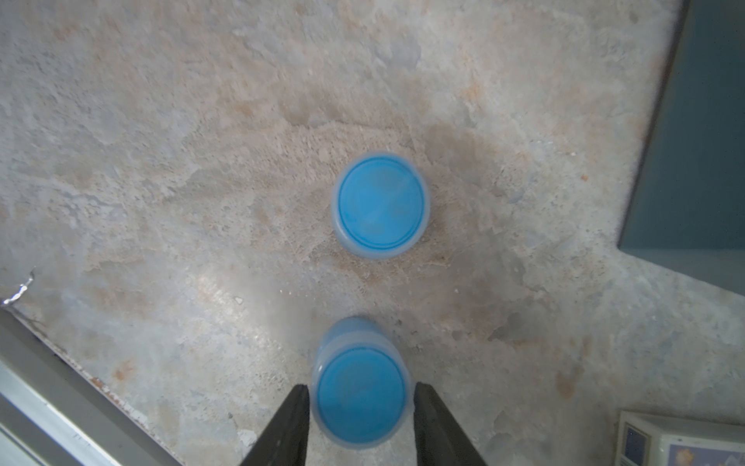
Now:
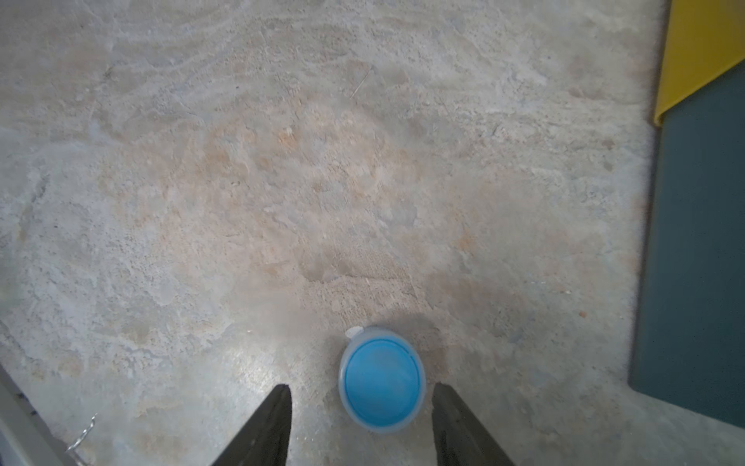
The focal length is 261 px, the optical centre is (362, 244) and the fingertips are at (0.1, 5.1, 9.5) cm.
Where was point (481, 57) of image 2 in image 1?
out of view
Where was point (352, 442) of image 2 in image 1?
[341, 297]
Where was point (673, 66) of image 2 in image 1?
out of view
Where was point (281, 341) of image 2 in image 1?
[259, 192]
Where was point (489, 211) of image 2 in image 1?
[502, 58]
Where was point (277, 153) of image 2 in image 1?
out of view
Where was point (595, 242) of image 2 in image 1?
[608, 102]
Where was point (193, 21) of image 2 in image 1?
out of view
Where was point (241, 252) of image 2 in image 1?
[206, 84]
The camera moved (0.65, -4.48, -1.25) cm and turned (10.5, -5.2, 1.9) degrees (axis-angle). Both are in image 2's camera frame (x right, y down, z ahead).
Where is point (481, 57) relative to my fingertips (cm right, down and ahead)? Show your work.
Match in image 1: out of view, so can't triangulate
Estimated depth ≈ 16.5 cm
Right of the camera ≈ 7.5 cm
Down from the camera ≈ -11.0 cm
From the fingertips = (right, down, depth) - fingertips = (7.5, -11.0, 16.5) - (0.1, 5.1, 9.5) = (7.4, -16.1, 7.0) cm
Is that point where the fingertips would close? no
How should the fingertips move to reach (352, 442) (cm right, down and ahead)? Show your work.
Match in image 1: (341, 297)
Lens distortion: small, but non-square pixels can throw off triangulation
Estimated depth ≈ 12.4 cm
Right of the camera ≈ -0.4 cm
Down from the camera ≈ 8.7 cm
From the fingertips = (right, down, depth) - fingertips = (-0.4, 8.7, 12.4) - (0.1, 5.1, 9.5) = (-0.5, 3.6, 2.9) cm
Is that point where the fingertips would close? no
